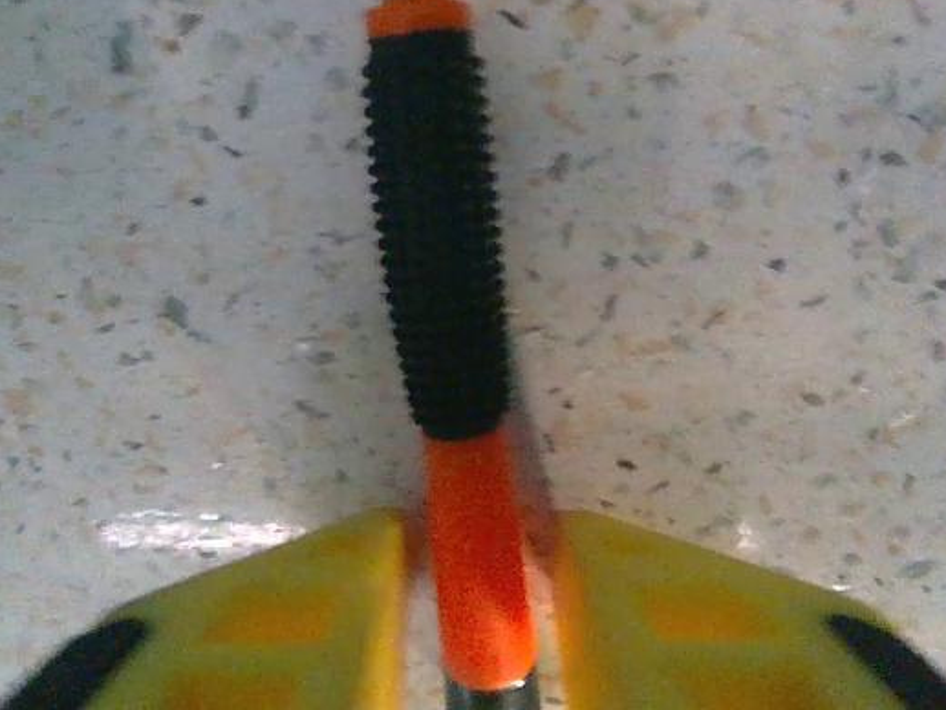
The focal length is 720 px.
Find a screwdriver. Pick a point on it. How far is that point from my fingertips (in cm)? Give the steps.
Where the fingertips would meet: at (479, 544), depth ≈ 9.3 cm
Screwdriver: at (436, 202), depth ≈ 7.4 cm
Forward = object depth − fingertip depth = 7.4 − 9.3 = -1.9 cm
Right of the fingertips ≈ -0.5 cm
Down from the fingertips ≈ -4.2 cm
Total distance = √(forward² + right² + down²) = √((-1.9)² + (-0.5)² + (-4.2)²) = 4.6 cm
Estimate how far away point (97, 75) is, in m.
0.08
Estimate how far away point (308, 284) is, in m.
0.09
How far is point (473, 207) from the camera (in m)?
0.08
